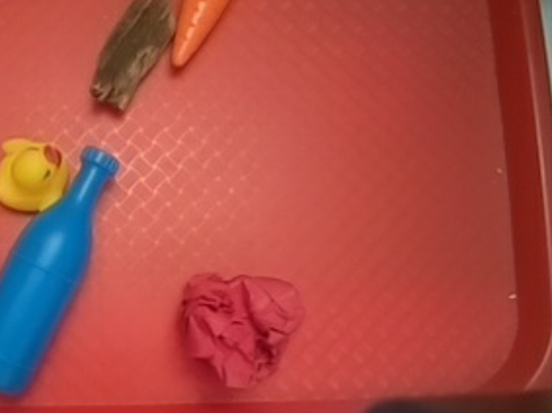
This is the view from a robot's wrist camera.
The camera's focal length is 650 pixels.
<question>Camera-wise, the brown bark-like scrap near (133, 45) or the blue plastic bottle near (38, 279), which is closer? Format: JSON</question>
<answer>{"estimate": "blue plastic bottle"}</answer>
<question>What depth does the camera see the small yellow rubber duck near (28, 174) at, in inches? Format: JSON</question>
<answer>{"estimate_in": 10.2}</answer>
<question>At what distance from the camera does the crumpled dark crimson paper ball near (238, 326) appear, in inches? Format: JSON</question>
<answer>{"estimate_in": 10.0}</answer>
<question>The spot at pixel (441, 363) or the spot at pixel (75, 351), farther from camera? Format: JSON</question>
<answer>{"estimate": "spot at pixel (441, 363)"}</answer>
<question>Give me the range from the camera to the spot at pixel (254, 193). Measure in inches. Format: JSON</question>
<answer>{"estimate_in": 12.1}</answer>
